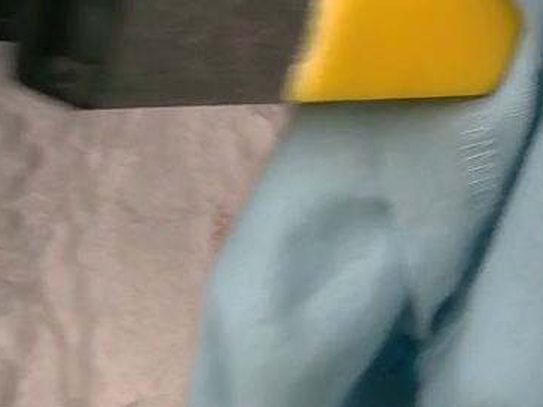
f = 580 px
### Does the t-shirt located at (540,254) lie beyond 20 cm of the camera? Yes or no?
no

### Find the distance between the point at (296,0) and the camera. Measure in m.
It's about 0.086 m away.

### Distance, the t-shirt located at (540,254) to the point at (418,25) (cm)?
That's roughly 4.7 cm.

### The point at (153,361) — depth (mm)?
The camera is 360 mm from the point at (153,361).

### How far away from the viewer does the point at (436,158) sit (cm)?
It's about 10.6 cm away.

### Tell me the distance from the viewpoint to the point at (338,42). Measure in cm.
I'd estimate 8.5 cm.

